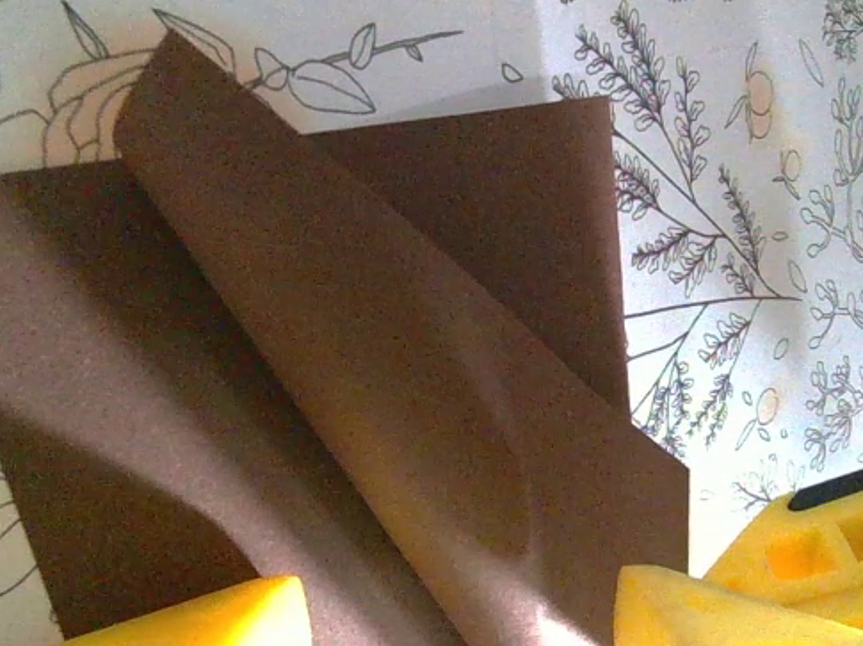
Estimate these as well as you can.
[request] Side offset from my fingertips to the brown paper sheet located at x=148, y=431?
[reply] left by 0.036 metres
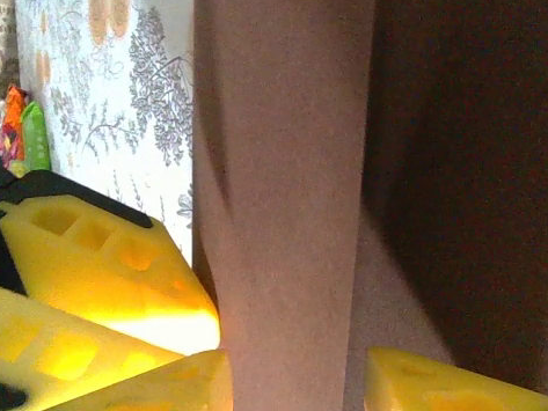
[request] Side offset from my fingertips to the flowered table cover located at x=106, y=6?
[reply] left by 0.103 metres
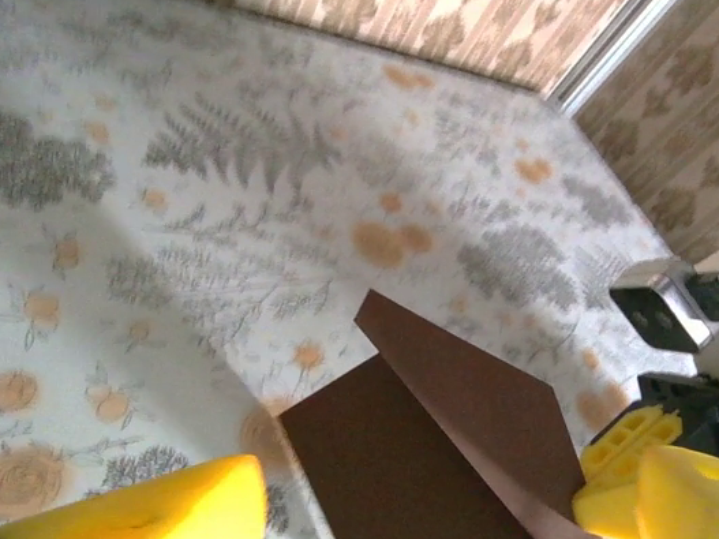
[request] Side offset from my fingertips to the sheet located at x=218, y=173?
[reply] left by 0.153 metres
